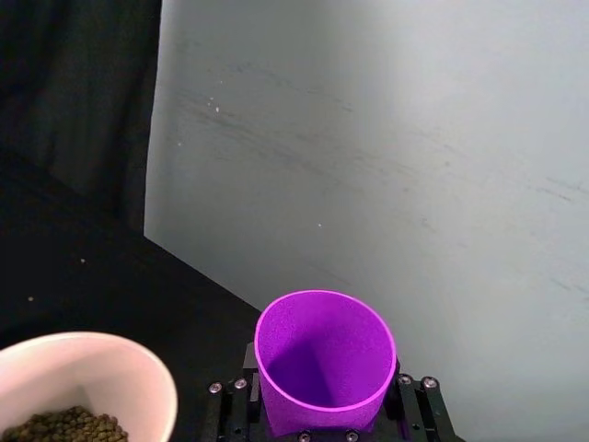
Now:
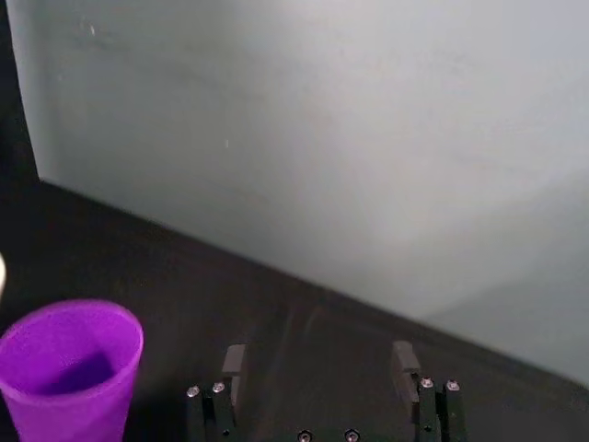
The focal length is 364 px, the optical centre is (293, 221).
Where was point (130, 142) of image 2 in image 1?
[229, 207]
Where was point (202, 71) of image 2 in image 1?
[308, 158]
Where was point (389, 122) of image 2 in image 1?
[489, 234]
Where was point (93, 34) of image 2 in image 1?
[217, 113]
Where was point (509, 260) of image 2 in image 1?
out of view
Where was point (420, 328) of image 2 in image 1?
out of view
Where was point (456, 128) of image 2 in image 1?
[561, 251]
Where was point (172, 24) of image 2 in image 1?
[289, 115]
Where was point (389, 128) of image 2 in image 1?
[488, 239]
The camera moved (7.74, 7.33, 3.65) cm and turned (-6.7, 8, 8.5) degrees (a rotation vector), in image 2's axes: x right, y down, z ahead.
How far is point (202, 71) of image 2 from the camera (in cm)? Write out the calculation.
Match in image 1: (308, 158)
Lens distortion: small
Corrected for the turn = (308, 158) rotated by (6.7, -8, -8.5) degrees = (244, 115)
Shift in y = 115 - 71 = 44 px
Pixels from centre = 115 - 221 = -106 px
Depth = (focal length · move down - pixels from centre · move ahead) / shift = (364 · 7.33 - (-106) · 3.65) / 44 = (2668.12 - (-386.9)) / 44 = 3055.02 / 44 = 69.4 cm
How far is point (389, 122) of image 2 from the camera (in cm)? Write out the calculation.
Match in image 1: (489, 234)
Lens distortion: small
Corrected for the turn = (489, 234) rotated by (6.7, -8, -8.5) degrees = (426, 168)
Shift in y = 168 - 122 = 46 px
Pixels from centre = 168 - 221 = -53 px
Depth = (focal length · move down - pixels from centre · move ahead) / shift = (364 · 7.33 - (-53) · 3.65) / 46 = (2668.12 - (-193.45)) / 46 = 2861.57 / 46 = 62.2 cm
